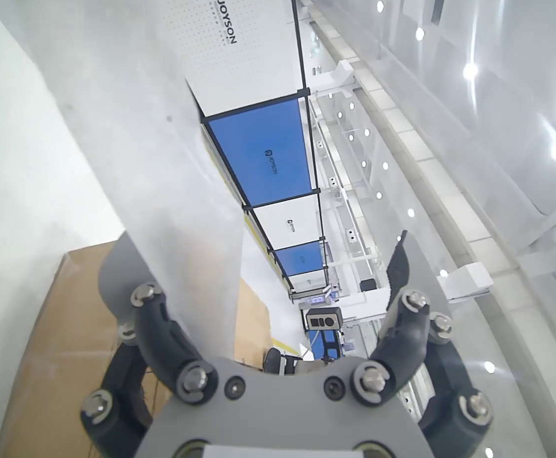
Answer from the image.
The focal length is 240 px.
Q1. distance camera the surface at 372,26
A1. Approximately 8.16 m.

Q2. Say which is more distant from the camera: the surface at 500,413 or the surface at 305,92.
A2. the surface at 500,413

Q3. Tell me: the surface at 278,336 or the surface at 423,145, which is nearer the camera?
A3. The surface at 278,336.

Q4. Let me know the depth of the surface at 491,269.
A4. Estimated at 6.11 m.

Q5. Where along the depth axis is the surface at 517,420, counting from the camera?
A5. Its depth is about 4.74 m.

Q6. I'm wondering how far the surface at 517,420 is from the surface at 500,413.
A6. I'd say 0.41 m.

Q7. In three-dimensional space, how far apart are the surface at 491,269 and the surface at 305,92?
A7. Roughly 7.27 m.

